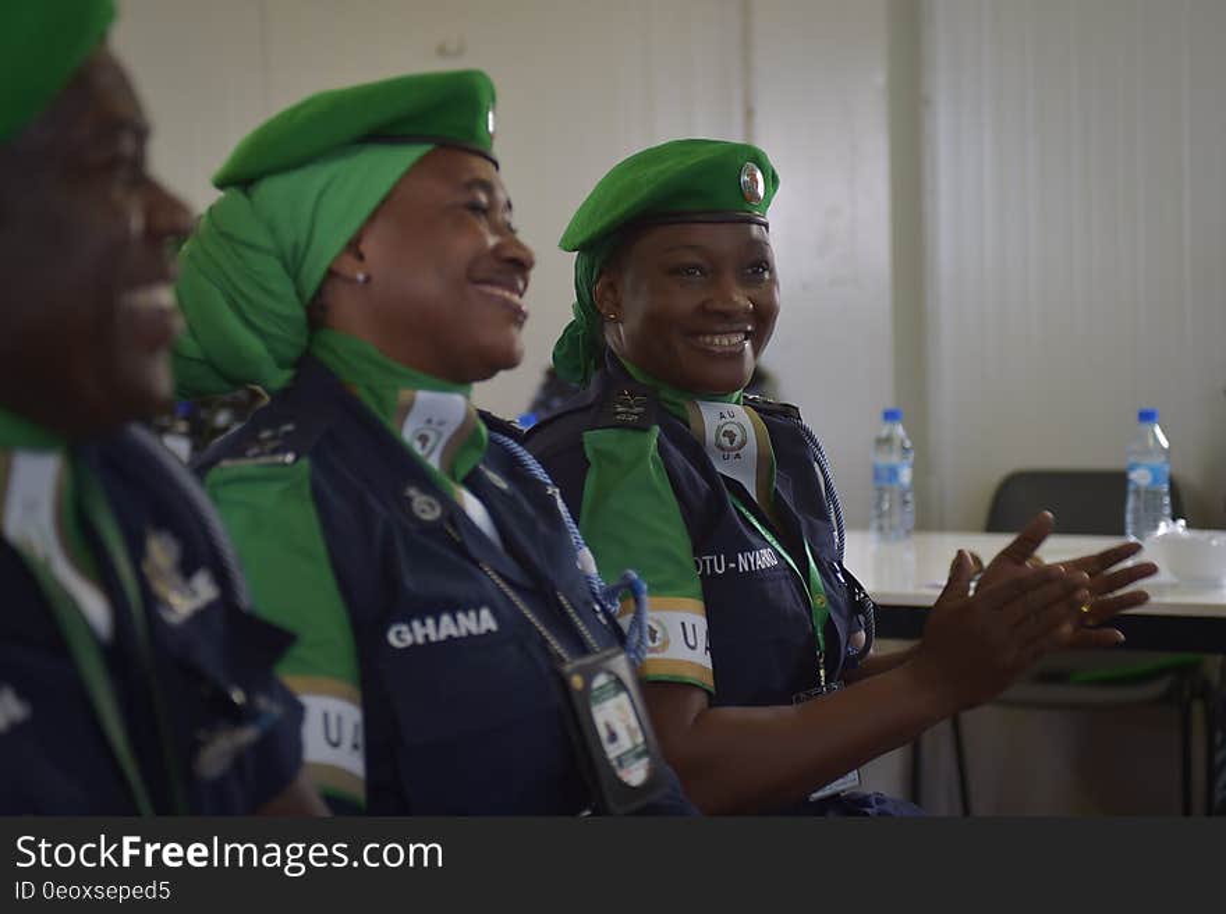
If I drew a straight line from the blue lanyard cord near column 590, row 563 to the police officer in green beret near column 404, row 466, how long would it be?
~0.25m
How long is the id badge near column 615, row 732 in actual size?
It's 0.13m long.
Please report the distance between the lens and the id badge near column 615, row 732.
Its depth is about 1.59m.
